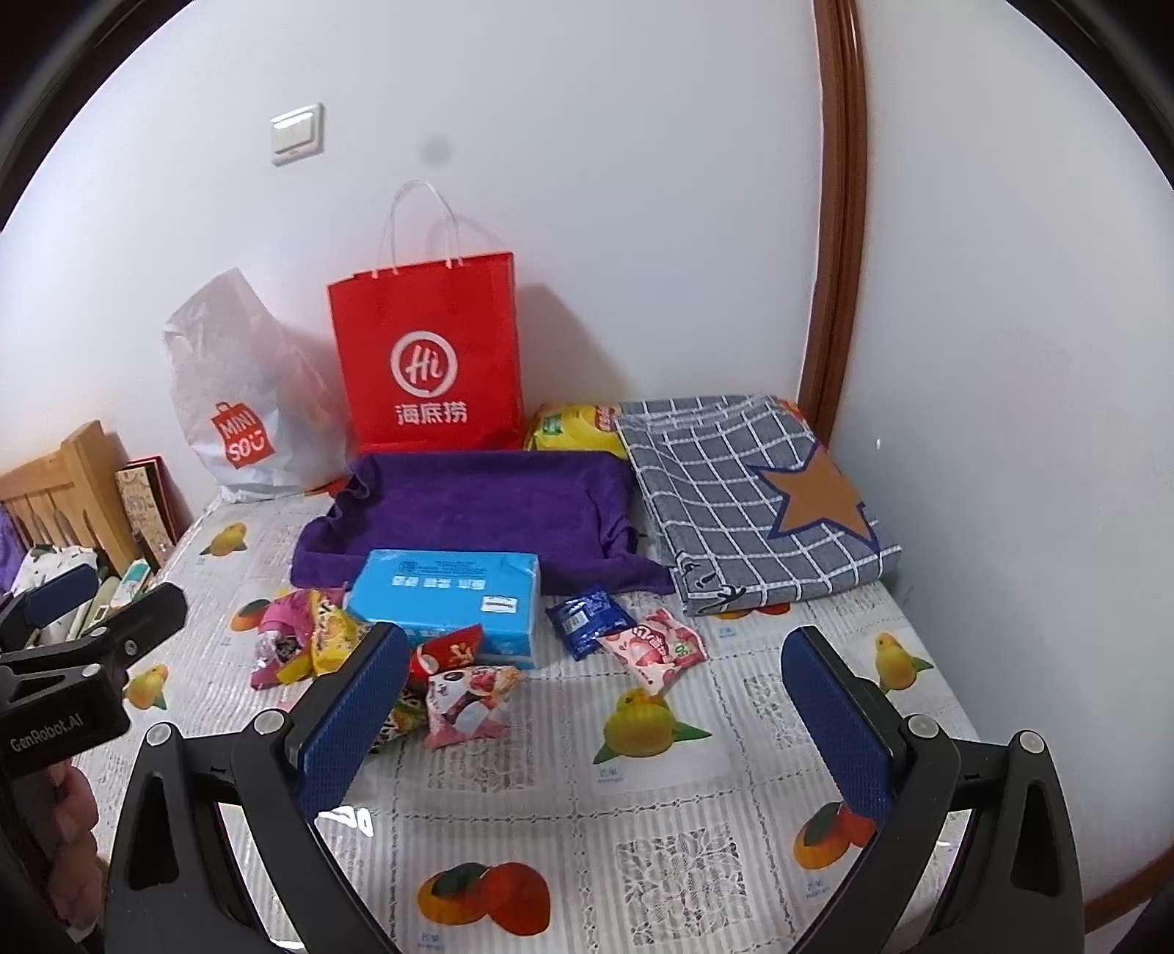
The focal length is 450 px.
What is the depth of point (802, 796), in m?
0.244
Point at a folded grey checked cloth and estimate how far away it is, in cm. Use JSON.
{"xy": [742, 485], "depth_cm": 52.2}
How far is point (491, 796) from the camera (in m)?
0.250
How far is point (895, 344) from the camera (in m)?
0.495
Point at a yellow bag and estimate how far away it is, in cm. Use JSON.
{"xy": [573, 430], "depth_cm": 59.3}
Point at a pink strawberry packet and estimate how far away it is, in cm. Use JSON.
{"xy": [654, 646], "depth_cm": 34.1}
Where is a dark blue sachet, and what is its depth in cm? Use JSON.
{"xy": [588, 617], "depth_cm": 36.8}
